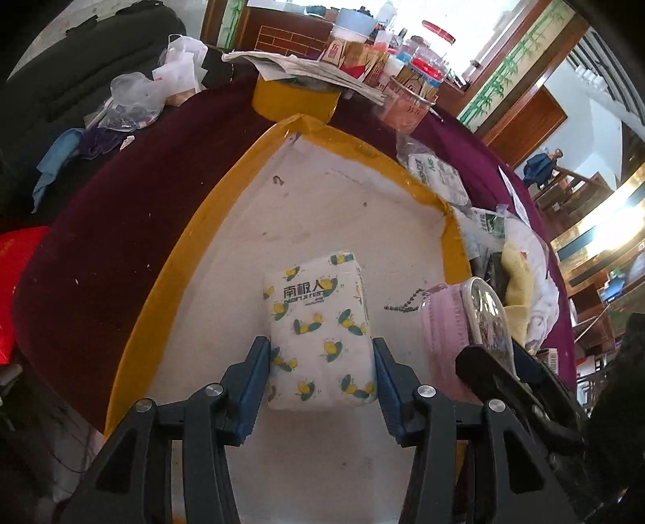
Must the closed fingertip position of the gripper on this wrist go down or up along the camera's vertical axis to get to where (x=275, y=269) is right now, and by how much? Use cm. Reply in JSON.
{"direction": "up", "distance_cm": 4.0}

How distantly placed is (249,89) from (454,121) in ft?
2.01

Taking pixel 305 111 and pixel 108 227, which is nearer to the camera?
pixel 108 227

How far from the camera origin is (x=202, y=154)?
0.19 metres

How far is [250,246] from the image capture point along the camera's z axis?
15.9 centimetres

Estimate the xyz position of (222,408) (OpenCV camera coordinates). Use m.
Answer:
(-0.032, 0.044, 0.071)

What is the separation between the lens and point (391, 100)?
299 mm

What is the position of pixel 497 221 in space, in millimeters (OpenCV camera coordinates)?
(250, -80, 274)

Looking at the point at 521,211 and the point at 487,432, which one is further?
the point at 521,211

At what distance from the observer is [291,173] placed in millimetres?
203

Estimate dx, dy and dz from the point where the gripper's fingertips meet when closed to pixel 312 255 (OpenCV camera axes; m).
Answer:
(-0.004, -0.051, 0.045)

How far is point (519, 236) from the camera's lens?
0.25m

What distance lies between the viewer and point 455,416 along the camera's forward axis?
0.06m

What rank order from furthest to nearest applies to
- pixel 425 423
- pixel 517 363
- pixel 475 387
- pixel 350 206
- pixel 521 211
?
pixel 521 211, pixel 350 206, pixel 517 363, pixel 475 387, pixel 425 423

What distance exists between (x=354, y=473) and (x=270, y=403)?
8.0 centimetres

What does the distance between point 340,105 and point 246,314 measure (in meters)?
0.35

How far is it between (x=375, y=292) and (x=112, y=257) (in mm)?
193

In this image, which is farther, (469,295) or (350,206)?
(350,206)

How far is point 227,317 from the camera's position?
135 millimetres

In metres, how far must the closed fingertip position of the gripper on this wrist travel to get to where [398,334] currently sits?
0.07

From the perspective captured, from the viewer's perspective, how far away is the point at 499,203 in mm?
412

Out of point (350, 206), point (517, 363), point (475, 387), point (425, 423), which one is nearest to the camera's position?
point (425, 423)

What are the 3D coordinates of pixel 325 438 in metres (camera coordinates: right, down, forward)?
(0.004, 0.095, 0.124)

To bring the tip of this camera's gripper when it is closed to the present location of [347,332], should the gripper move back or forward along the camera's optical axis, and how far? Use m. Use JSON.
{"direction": "back", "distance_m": 0.027}

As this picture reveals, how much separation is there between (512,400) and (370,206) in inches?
7.70

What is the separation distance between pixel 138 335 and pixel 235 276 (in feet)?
0.23

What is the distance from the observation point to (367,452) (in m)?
0.13
